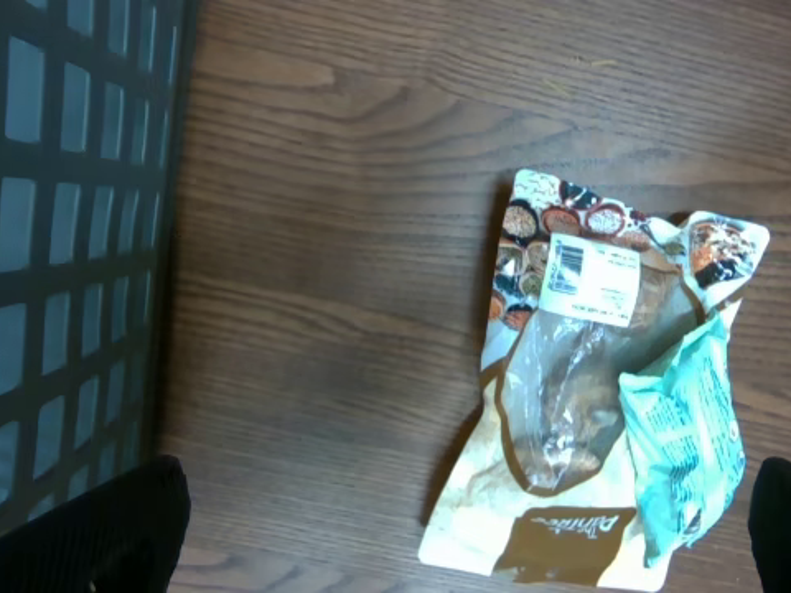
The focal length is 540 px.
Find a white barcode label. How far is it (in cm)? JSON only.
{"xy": [589, 290], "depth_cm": 27.4}
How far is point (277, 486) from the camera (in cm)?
31.3
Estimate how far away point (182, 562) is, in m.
0.318
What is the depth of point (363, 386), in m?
0.307
